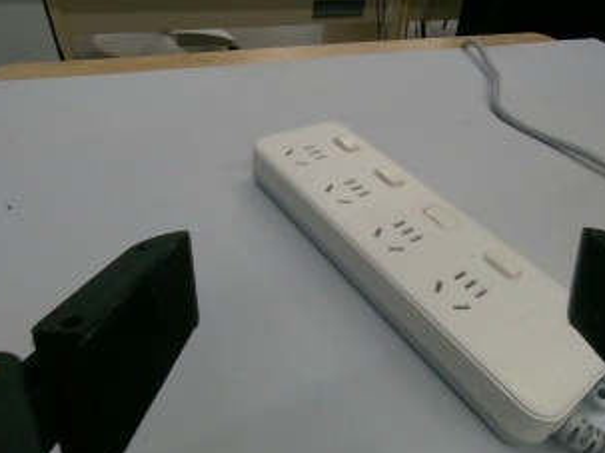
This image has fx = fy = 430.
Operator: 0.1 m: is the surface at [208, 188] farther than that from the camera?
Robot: yes
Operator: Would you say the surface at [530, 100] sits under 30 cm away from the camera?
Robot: no
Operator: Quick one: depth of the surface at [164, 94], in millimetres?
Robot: Approximately 382 mm.
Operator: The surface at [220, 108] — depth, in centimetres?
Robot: I'd say 36.9 cm.
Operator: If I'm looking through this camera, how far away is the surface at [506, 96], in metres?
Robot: 0.441 m, roughly.
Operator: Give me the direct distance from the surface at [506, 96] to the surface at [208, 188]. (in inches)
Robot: It comes to 13.3 in.
